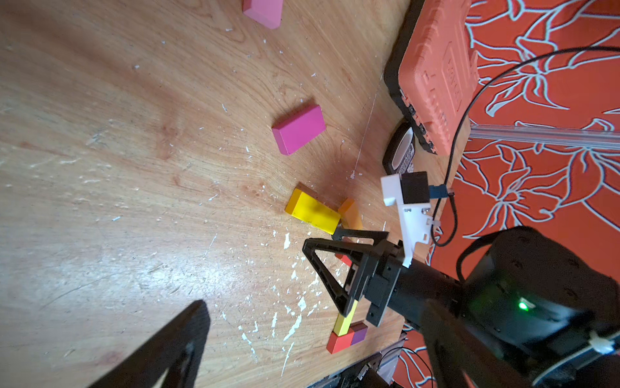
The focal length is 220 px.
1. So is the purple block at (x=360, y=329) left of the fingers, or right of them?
right
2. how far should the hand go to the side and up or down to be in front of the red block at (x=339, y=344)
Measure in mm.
right by 47, down by 331
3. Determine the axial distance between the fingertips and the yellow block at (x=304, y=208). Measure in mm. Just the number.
163
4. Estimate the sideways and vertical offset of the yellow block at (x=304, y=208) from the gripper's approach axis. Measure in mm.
left by 10, down by 52
